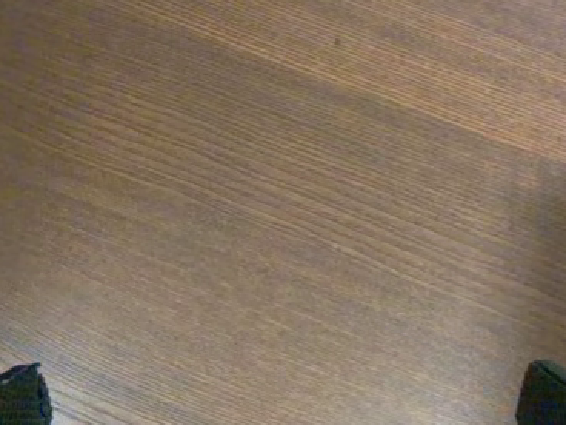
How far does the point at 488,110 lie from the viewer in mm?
321

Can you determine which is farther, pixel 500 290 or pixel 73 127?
pixel 73 127

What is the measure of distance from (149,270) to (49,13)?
0.194m

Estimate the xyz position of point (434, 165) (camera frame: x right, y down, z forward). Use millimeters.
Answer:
(98, -30, 321)

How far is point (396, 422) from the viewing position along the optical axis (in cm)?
31.2

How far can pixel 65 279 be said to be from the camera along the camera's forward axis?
1.099 feet

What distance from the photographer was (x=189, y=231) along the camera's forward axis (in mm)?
331

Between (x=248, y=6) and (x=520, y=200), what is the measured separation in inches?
8.67

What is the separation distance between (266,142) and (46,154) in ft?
0.497

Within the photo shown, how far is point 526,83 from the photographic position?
0.320 metres

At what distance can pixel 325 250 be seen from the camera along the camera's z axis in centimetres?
32.3

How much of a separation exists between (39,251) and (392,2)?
29.0 centimetres

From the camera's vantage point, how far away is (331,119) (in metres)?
0.329

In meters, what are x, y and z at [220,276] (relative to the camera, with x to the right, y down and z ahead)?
(-0.041, 0.042, 0.327)

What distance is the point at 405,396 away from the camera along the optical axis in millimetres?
313

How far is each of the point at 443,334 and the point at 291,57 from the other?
0.205 m

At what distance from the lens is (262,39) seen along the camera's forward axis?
336 mm

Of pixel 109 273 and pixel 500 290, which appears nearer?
pixel 500 290

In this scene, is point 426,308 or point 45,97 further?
point 45,97

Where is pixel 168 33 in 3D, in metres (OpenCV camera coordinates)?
(-0.078, -0.122, 0.341)

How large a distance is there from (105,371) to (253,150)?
17.5cm
